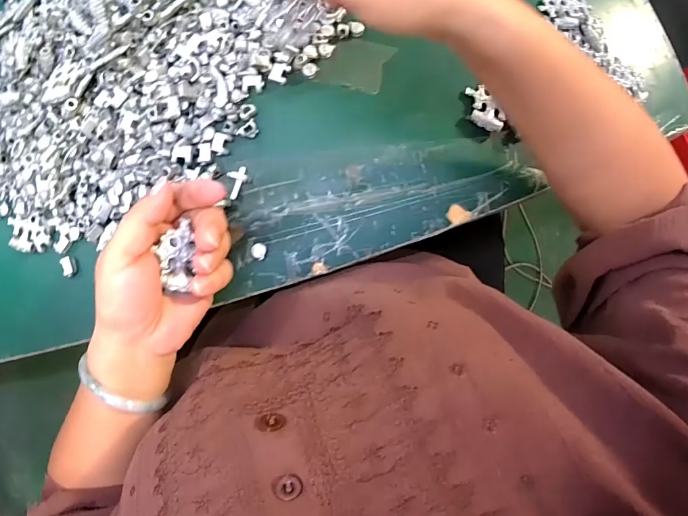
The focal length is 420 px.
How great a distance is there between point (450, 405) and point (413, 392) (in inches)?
0.77

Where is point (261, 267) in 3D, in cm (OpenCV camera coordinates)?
(-5.9, 0.7, 29.6)

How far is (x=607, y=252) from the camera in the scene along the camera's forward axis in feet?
0.692

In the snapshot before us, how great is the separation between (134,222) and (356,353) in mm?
140

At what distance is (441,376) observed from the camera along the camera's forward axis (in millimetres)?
192

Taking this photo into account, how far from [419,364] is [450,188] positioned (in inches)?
5.91

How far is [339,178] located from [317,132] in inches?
1.48

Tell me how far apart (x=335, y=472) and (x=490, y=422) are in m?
0.072

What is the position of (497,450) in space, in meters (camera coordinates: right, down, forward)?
(0.070, 0.083, 0.158)

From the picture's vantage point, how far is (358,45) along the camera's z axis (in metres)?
0.291

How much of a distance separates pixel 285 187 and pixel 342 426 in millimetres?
175

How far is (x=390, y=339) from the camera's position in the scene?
218 mm

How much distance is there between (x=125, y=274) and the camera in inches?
7.96

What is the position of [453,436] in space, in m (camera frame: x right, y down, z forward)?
(0.052, 0.080, 0.171)

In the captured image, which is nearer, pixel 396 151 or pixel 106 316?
pixel 106 316

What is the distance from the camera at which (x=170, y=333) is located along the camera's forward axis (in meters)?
0.233

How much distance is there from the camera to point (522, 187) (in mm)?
307

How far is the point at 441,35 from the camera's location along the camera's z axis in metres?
0.178

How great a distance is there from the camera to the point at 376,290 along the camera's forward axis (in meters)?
0.264

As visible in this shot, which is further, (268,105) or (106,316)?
(268,105)
